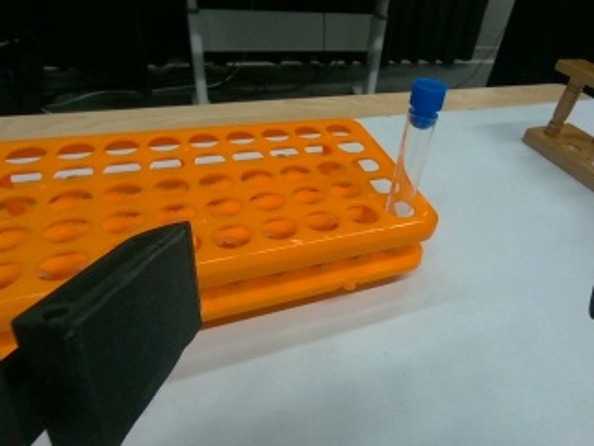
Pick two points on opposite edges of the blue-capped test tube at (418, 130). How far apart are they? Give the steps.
Actual span ≈ 7.1 cm
Endpoints: (398, 214), (432, 78)
Span in the image = √((432 − 398)² + (214 − 78)²) = 140 px
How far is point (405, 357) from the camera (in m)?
0.207
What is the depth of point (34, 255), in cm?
16.4
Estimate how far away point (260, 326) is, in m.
0.209
